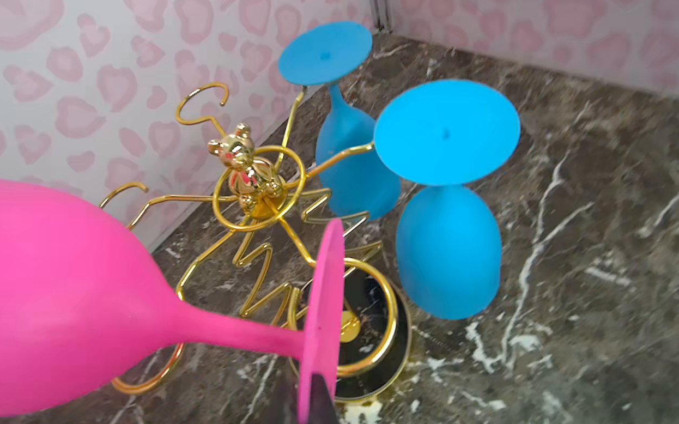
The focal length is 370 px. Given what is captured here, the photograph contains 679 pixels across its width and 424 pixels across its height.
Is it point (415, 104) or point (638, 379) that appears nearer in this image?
point (415, 104)

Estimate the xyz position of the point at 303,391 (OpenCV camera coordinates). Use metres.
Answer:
(-0.009, 0.037, 0.084)

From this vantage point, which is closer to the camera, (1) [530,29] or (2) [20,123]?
(2) [20,123]

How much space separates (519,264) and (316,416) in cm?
45.8

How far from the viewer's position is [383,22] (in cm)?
85.7

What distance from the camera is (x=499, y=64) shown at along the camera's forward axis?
67.5 cm

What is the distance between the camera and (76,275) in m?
0.11

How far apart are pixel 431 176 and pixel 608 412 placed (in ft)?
1.12

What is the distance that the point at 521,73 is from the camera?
25.70 inches

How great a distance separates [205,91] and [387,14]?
48.0 centimetres

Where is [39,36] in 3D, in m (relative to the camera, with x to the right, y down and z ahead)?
(-0.384, -0.210, 0.415)

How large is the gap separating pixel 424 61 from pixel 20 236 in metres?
0.74

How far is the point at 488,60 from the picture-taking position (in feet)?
2.26

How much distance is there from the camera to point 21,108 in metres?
0.43

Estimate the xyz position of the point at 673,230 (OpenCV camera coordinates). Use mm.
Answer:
(376, 16, 465)

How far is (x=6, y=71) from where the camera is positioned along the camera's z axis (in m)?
0.41

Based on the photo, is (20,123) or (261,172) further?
(20,123)

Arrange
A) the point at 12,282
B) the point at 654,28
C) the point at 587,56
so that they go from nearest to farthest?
1. the point at 12,282
2. the point at 654,28
3. the point at 587,56

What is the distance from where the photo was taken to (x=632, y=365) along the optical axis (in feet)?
1.33

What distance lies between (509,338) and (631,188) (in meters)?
0.25

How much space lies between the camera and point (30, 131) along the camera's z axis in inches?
17.69

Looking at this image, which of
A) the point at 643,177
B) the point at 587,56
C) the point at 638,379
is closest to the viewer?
the point at 638,379

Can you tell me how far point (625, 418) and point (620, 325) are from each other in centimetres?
8.4
